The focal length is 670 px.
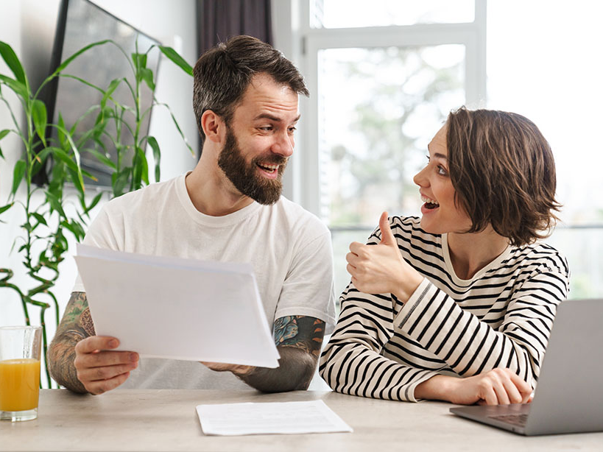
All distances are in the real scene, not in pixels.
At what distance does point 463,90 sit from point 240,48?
243 centimetres

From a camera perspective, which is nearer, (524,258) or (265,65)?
(524,258)

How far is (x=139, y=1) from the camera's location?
2978mm

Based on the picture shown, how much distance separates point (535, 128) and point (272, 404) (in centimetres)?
81

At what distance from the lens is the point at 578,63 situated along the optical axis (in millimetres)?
3817

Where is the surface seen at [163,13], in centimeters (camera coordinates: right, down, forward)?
(-67, -103, 327)

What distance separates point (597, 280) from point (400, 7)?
6.32ft

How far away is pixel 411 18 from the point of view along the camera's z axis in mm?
3918

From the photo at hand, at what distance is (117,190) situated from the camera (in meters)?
2.26

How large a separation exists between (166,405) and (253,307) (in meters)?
0.29

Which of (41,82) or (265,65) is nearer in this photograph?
(265,65)

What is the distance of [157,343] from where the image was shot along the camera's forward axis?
1.09 metres

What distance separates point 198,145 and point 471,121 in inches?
98.7

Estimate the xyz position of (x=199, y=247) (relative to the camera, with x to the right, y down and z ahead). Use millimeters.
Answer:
(-253, 54, 1660)

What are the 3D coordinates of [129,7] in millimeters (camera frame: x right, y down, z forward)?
(-736, -933, 2869)

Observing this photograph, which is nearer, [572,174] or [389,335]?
[389,335]

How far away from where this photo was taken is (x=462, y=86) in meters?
3.87

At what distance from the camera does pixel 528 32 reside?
3.86 metres

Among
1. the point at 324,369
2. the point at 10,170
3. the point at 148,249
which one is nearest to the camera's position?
the point at 324,369

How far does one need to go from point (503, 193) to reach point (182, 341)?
73 centimetres

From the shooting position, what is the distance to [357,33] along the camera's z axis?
3.92 meters

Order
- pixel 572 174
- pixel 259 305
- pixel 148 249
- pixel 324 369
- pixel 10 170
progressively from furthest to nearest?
pixel 572 174, pixel 10 170, pixel 148 249, pixel 324 369, pixel 259 305

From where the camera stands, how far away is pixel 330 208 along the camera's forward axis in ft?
13.0
